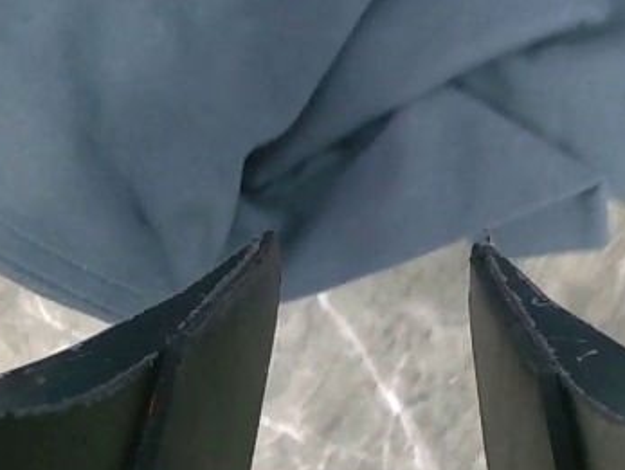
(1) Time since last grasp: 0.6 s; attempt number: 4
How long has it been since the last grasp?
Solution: 0.6 seconds
(2) Distance from camera: which is greater, point (416,398) or the shirt at (422,153)?
Solution: point (416,398)
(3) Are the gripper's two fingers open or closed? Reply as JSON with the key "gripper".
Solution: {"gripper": "open"}
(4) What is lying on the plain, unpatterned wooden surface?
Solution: The surface isn't plain wood; it's a marble-like one with pale veins, and fabric is lying on it.
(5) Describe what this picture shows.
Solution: Two dark gripper fingers reach toward a rumpled piece of blue-grey fabric on a pale-veined, marble-like surface.
